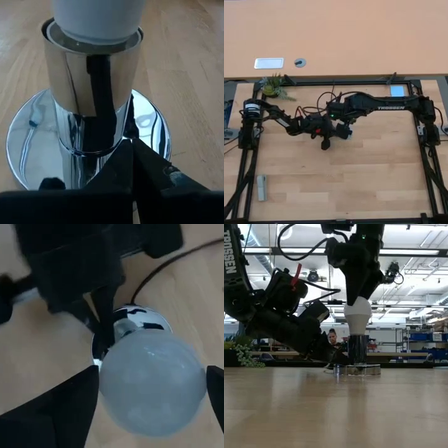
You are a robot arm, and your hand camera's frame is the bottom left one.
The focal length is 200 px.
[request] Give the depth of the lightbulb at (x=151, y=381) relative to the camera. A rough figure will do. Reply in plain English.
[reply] Relative to the camera, the lightbulb at (x=151, y=381) sits at a depth of 10 cm.
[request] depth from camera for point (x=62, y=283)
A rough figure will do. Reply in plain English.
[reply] In this image, the depth of point (x=62, y=283) is roughly 12 cm.
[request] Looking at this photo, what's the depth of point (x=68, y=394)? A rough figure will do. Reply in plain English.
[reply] The distance from the camera to point (x=68, y=394) comes out to 7 cm.
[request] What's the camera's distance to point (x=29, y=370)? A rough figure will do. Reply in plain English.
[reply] The camera sees point (x=29, y=370) at a depth of 25 cm.
